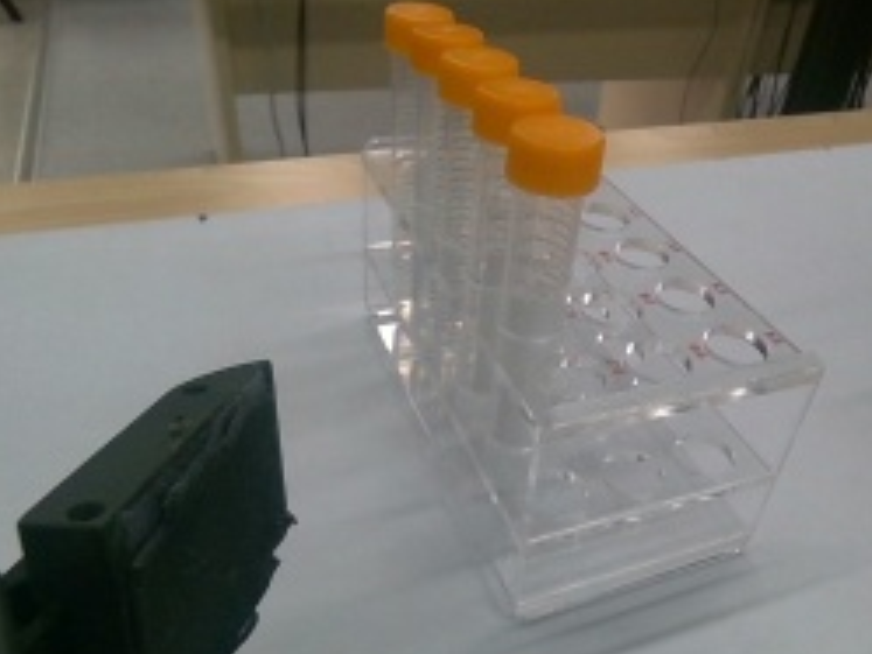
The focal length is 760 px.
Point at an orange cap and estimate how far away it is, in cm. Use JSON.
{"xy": [555, 145], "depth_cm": 15.8}
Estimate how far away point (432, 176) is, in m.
0.233
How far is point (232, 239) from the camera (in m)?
0.352
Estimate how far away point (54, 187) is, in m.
0.416
